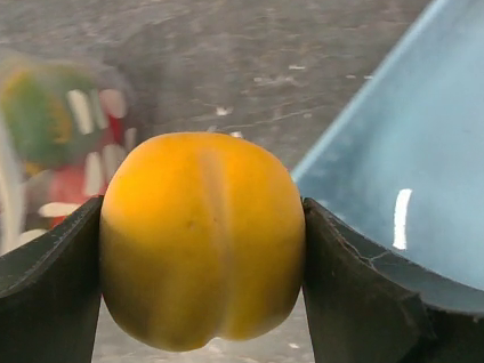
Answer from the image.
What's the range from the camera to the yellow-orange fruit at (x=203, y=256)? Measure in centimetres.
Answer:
10.8 cm
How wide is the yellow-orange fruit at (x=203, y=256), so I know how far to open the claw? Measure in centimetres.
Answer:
5.5 cm
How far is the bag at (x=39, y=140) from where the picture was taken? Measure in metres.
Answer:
0.232 m
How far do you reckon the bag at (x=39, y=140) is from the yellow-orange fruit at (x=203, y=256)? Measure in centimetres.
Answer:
15.5 cm
